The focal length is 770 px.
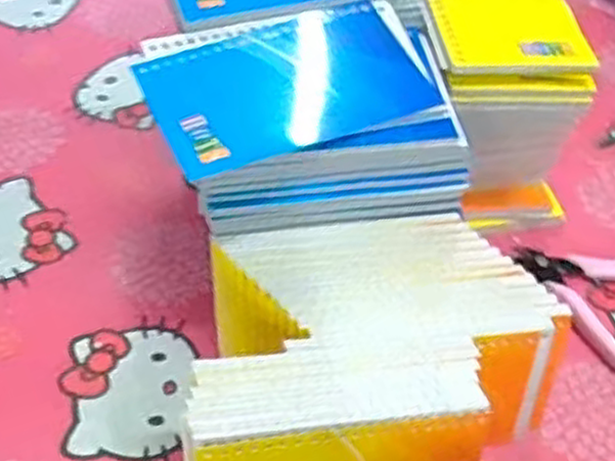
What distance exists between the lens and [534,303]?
14.85 inches

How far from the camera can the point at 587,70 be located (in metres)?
0.412

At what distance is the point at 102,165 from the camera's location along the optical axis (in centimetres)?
51.1

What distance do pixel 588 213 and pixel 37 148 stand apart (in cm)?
37.7

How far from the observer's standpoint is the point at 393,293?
373 millimetres

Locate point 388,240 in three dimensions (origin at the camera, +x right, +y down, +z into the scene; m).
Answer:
(0.041, 0.005, 0.391)

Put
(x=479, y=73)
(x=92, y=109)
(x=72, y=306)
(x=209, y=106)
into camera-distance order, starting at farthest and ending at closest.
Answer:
(x=92, y=109)
(x=72, y=306)
(x=479, y=73)
(x=209, y=106)

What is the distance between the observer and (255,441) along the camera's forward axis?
0.323m

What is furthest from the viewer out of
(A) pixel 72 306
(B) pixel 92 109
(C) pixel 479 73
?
(B) pixel 92 109

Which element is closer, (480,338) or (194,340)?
(480,338)

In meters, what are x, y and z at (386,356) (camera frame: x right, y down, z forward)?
(0.036, 0.058, 0.351)

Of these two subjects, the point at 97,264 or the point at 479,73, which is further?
the point at 97,264

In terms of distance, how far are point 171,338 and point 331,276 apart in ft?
0.375

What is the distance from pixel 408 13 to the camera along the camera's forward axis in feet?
1.347

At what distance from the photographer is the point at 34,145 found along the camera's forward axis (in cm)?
52.2

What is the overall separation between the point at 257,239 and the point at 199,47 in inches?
3.90

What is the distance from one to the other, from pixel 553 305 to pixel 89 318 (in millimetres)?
256

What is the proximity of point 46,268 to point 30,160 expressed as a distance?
91 mm

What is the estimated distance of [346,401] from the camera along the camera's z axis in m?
0.333

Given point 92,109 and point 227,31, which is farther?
point 92,109

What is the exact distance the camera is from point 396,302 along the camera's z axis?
0.370m

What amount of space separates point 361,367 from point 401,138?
111 mm

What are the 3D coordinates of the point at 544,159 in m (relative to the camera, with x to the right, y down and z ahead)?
(0.151, -0.045, 0.486)
